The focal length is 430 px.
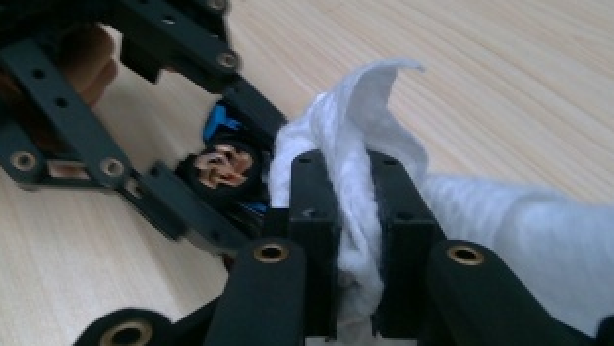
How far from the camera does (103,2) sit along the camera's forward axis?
0.138m

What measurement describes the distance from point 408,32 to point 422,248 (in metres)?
0.226

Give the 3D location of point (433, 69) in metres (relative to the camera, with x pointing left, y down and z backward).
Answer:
(-0.074, -0.061, -0.249)

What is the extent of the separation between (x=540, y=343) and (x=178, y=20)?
0.447ft

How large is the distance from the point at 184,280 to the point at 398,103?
0.142 m

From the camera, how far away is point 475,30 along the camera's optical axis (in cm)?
27.0

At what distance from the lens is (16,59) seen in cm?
12.0

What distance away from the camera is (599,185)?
7.83 inches

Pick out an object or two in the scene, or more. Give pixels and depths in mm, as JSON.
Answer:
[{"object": "white wipe", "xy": [357, 164], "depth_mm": 91}]

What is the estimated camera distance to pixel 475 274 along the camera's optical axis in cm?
6.4

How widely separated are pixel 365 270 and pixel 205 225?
6.7cm

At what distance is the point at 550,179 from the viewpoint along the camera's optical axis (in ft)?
0.662

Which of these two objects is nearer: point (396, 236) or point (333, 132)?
point (396, 236)

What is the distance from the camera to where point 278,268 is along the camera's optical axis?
6.4cm

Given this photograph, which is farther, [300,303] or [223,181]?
[223,181]

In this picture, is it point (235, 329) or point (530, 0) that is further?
point (530, 0)

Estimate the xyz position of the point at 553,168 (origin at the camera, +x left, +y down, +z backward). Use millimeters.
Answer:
(-118, -2, -206)

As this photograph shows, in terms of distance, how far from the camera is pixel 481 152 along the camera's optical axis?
213mm
